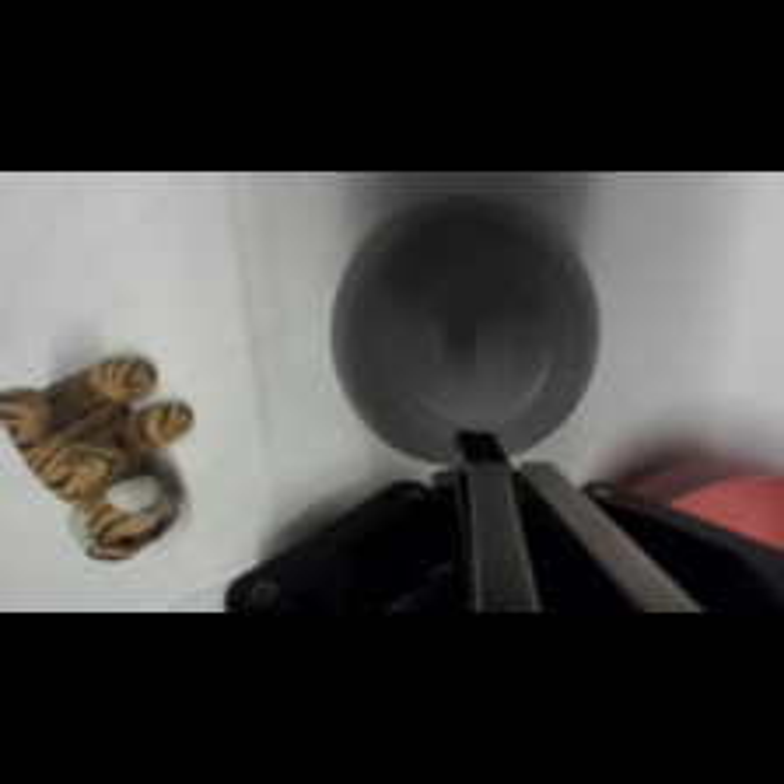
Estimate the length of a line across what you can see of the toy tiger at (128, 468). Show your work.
Real size ≈ 11.9 cm
Edge pixels: (68, 378), (167, 527)
Size in the image = √((167 − 68)² + (527 − 378)²) = 179 px
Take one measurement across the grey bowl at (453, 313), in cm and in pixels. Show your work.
Real size ≈ 15.0 cm
Edge pixels: (334, 332), (596, 332)
Size in the image = 596 − 334 = 262 px
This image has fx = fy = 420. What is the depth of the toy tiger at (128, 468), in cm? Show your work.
Depth = focal length × real size ÷ size in the image = 420 × 11.9 ÷ 179 = 27.9 cm
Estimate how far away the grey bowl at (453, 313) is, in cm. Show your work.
Depth = focal length × real size ÷ size in the image = 420 × 15.0 ÷ 262 = 24.0 cm
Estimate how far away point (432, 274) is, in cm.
21.9
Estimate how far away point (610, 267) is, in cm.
27.0
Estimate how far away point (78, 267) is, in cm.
28.2
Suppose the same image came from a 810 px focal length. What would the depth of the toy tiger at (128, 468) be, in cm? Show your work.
Depth = focal length × real size ÷ size in the image = 810 × 11.9 ÷ 179 = 53.8 cm
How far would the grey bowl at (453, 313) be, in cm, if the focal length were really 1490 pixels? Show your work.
Depth = focal length × real size ÷ size in the image = 1490 × 15.0 ÷ 262 = 85.3 cm
